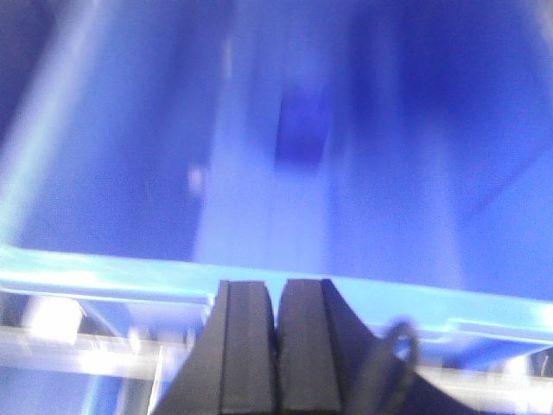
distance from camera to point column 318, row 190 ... 43.1 cm
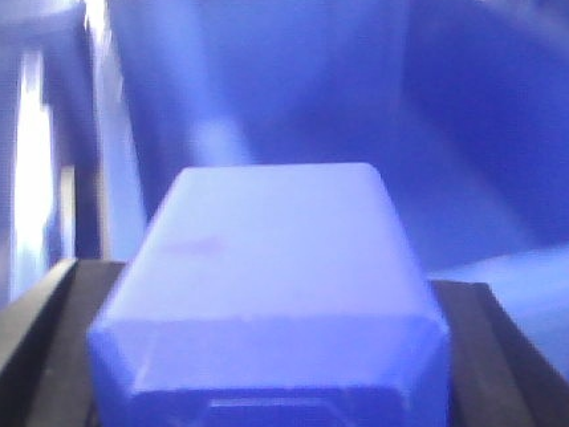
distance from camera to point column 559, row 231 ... 53.4 cm
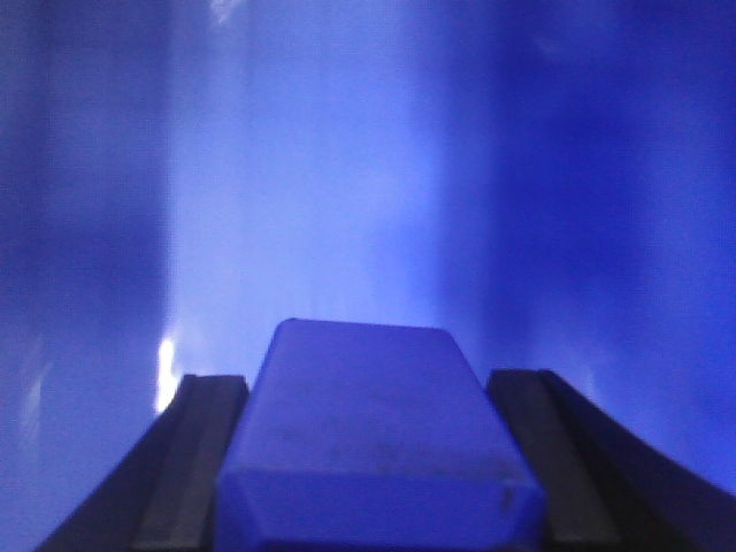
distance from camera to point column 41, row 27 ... 23.7 cm
